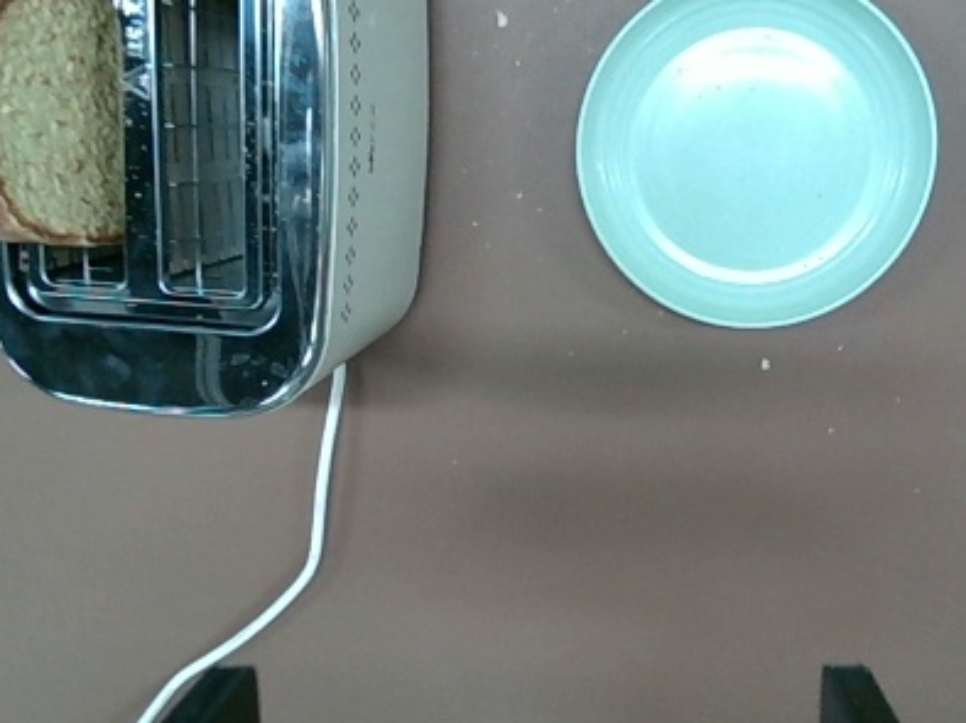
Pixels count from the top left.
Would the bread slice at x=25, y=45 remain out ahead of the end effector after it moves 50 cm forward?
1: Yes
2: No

2

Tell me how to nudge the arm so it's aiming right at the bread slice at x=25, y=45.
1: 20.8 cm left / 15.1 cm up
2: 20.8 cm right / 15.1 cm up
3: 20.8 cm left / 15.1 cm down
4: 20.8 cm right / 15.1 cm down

1

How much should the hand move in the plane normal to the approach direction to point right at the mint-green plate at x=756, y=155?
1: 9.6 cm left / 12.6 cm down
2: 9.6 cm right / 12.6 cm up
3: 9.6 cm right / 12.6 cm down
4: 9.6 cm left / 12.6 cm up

2

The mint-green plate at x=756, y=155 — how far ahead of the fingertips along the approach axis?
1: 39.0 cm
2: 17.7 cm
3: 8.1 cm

1

